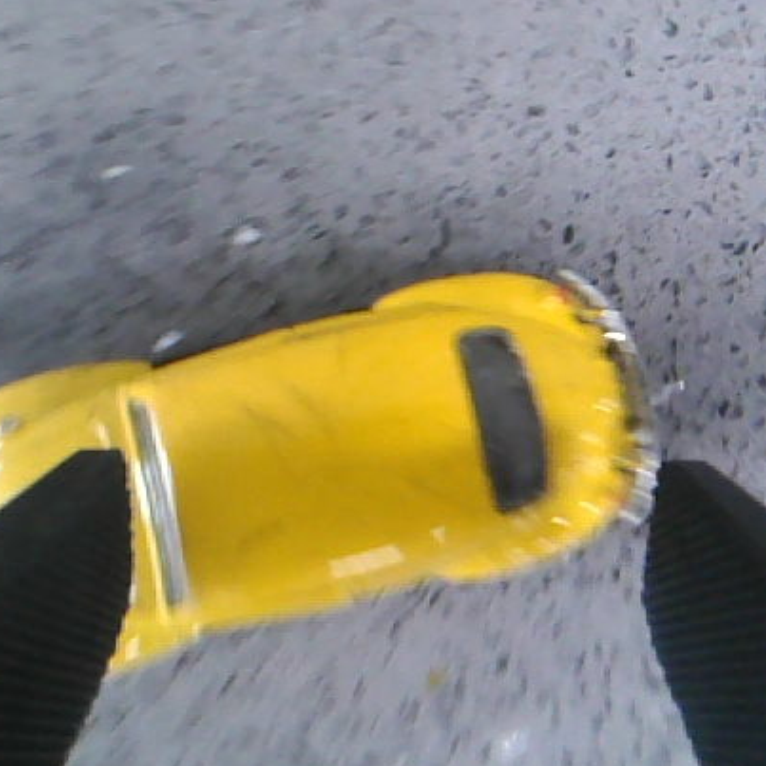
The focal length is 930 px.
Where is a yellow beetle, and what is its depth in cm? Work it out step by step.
Pixel: (447, 432)
Edge pixels: (267, 335), (331, 605)
Apparent size = √((331 - 267)² + (605 - 335)²) = 277 px
Real size ≈ 3.7 cm
Distance = focal length · real size / apparent size = 930 · 3.7 / 277 = 12.4 cm
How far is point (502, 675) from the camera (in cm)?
15.8
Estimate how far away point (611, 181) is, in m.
0.168
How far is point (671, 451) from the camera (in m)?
0.162
